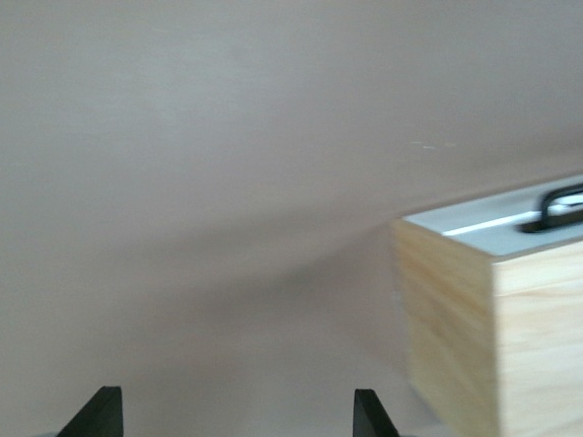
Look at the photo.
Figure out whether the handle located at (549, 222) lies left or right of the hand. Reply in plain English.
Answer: The side of the gripper that the handle located at (549, 222) is on is the right.
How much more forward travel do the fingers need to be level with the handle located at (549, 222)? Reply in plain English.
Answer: Along the tool axis, the handle located at (549, 222) sits beyond the tool tip by 23.3 centimetres.
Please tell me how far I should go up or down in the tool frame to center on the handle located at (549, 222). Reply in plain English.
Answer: The up/down offset of the handle located at (549, 222) from the tool axis, in the gripper frame, is 6.7 centimetres up.
